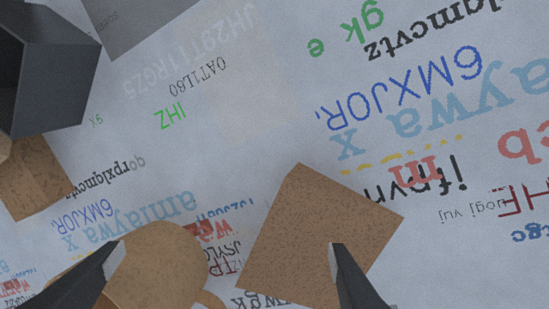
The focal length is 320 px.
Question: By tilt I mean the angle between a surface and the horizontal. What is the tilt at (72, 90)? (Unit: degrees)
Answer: 90°

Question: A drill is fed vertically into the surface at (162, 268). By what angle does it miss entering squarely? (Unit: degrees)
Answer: 87°

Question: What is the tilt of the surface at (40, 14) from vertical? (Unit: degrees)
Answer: 0°

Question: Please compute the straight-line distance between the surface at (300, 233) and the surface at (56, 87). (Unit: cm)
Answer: 18.8 cm

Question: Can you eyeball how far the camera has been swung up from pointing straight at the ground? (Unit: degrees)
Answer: 26°

